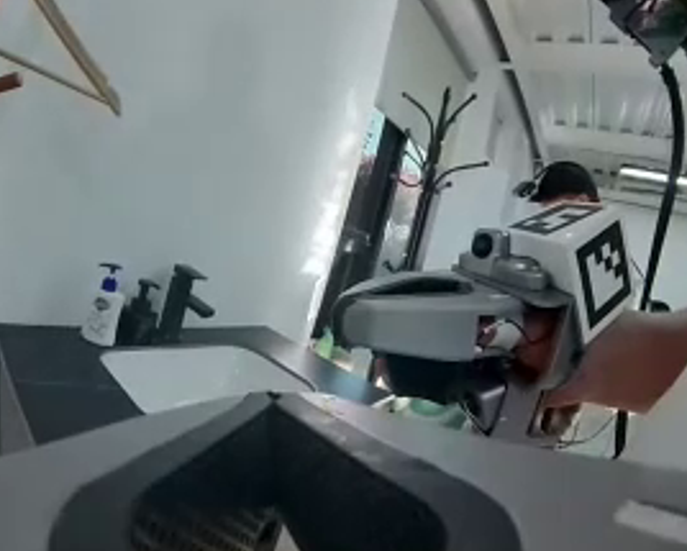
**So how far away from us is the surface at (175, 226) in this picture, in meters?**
0.873

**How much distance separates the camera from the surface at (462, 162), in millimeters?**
2874

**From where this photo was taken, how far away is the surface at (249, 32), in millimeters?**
859

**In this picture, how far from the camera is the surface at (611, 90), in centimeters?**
301.9

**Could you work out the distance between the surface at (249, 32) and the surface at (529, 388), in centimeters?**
100.0

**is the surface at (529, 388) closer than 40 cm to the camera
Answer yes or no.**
yes

